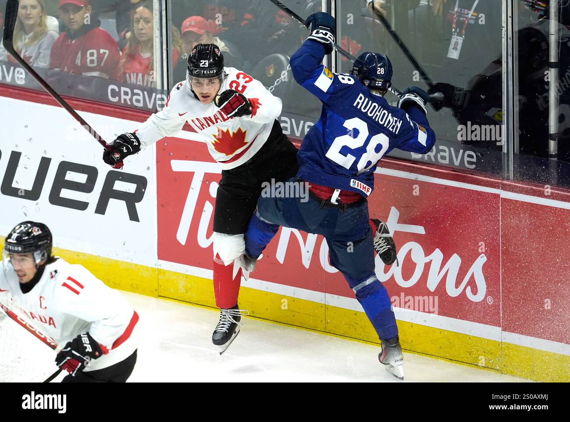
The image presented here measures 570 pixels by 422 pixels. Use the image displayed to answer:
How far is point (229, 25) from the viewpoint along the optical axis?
840cm

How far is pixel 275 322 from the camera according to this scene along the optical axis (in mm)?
8453

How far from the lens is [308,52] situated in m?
6.22

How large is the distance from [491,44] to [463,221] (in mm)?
801

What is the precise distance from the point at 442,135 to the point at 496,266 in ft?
2.40

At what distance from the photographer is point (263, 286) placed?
8.48 m

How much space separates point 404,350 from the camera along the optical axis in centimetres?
762

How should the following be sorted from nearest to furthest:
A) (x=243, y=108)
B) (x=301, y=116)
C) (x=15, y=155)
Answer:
(x=243, y=108)
(x=301, y=116)
(x=15, y=155)

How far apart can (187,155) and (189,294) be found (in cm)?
81

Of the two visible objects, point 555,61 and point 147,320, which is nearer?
point 555,61

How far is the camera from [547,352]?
6715mm

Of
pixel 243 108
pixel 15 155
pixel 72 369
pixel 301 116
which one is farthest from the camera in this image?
pixel 15 155

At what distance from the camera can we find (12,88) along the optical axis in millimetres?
9680

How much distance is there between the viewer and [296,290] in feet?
27.1

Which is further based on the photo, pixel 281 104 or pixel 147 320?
pixel 147 320

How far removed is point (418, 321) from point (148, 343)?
4.39 ft

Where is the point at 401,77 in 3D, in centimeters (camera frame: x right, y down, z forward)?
(55, -63, 753)

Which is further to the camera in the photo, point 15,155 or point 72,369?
point 15,155

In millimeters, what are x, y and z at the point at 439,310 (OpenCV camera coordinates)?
(717, 461, 7363)

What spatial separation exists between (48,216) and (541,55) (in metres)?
3.90

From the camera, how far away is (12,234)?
4.86 meters

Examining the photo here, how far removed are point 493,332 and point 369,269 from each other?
2.29 ft

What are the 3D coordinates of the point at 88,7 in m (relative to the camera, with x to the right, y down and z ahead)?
(-1.14, -1.18, 9.23)
